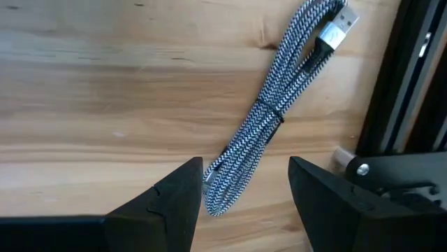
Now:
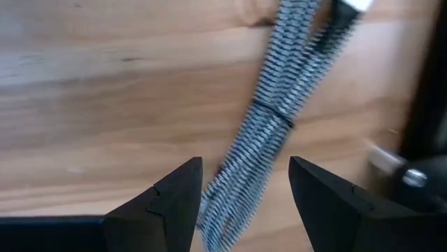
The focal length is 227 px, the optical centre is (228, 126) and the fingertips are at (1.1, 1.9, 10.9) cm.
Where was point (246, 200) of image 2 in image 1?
[241, 175]
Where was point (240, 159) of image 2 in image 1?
[241, 143]
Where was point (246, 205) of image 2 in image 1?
[240, 179]
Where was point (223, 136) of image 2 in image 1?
[232, 123]
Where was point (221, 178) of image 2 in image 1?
[226, 156]
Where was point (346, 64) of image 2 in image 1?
[321, 84]
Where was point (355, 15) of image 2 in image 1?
[332, 50]
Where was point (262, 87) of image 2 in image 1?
[264, 90]
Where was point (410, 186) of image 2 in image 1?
[359, 175]
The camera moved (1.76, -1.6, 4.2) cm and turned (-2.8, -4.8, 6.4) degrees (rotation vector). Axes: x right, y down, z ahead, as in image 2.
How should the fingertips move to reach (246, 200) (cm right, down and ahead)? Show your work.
Match in image 1: (241, 175)
Lens distortion: small
With the camera's turn undone = (241, 175) rotated by (2.8, 4.8, -6.4) degrees = (265, 161)
Shift in y = 161 − 200 = -39 px
Pixels from centre = 161 − 126 = 35 px
Depth = (focal length × move down − pixels from centre × move ahead) / shift = (227 × (-1.6) − 35 × 4.2) / (-39) = (-363.2 − 147) / (-39) = -510.2 / (-39) = 13.1 cm
Right of the camera = (x − centre x) × depth / focal length = (246 − 228) × 13.1 / 227 = 1.0 cm
Down from the camera = (y − centre y) × depth / focal length = (200 − 126) × 13.1 / 227 = 4.3 cm
From the fingertips = (right, down, depth) − fingertips = (1.0, 4.3, 13.1) − (1.1, 1.9, 10.9) = (-0.1, 2.4, 2.2) cm
Is that point where the fingertips would close? no
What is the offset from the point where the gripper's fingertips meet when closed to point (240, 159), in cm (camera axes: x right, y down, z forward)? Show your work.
Match in image 1: (241, 143)
Lens distortion: small
With the camera's turn undone = (241, 143) rotated by (2.8, 4.8, -6.4) degrees = (261, 129)
Shift in y = 129 − 159 = -30 px
Pixels from centre = 129 − 126 = 3 px
Depth = (focal length × move down − pixels from centre × move ahead) / shift = (227 × (-1.6) − 3 × 4.2) / (-30) = (-363.2 − 12.6) / (-30) = -375.8 / (-30) = 12.5 cm
Right of the camera = (x − centre x) × depth / focal length = (240 − 228) × 12.5 / 227 = 0.7 cm
Down from the camera = (y − centre y) × depth / focal length = (159 − 126) × 12.5 / 227 = 1.8 cm
From the fingertips = (right, down, depth) − fingertips = (0.7, 1.8, 12.5) − (1.1, 1.9, 10.9) = (-0.4, -0.1, 1.6) cm
Is that point where the fingertips would close? maybe
